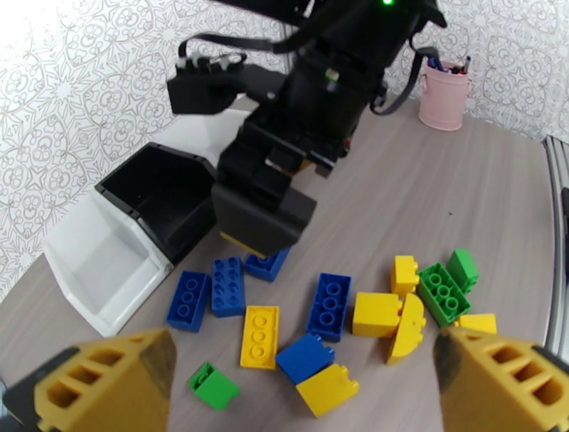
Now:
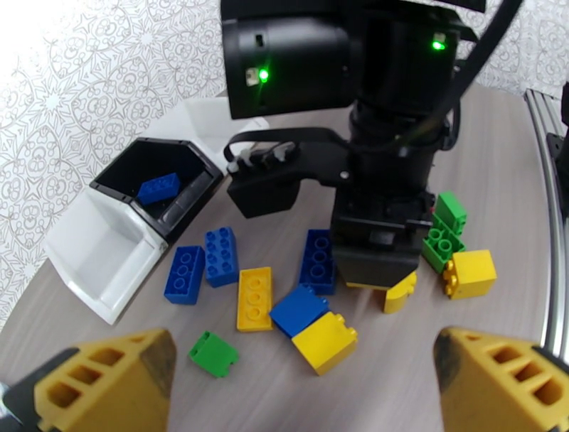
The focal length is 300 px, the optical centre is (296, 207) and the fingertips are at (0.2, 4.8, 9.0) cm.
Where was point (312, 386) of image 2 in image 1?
[308, 426]
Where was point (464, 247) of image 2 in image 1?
[469, 307]
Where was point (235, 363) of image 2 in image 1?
[235, 398]
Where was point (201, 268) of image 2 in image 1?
[206, 297]
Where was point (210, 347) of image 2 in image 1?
[210, 380]
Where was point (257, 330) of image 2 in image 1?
[259, 368]
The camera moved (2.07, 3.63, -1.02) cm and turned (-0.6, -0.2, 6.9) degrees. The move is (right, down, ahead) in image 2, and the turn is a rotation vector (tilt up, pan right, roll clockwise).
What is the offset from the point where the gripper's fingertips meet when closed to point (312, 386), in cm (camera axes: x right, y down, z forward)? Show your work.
In image 1: (308, 426)
Lens distortion: too large to triangulate
Depth by eye ~ 21.2 cm
Right of the camera ~ 1.3 cm
Down from the camera ~ 14.7 cm
From the fingertips = (right, down, depth) - fingertips = (1.3, 14.7, 21.2) - (0.2, 4.8, 9.0) = (1.1, 9.9, 12.2) cm
Between the fingers? no
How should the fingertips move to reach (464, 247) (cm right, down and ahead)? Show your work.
In image 1: (469, 307)
Lens distortion: too large to triangulate
Depth by eye ~ 24.9 cm
Right of the camera ~ 16.0 cm
Down from the camera ~ 3.8 cm
From the fingertips = (right, down, depth) - fingertips = (16.0, 3.8, 24.9) - (0.2, 4.8, 9.0) = (15.8, -1.0, 15.9) cm
Between the fingers? no
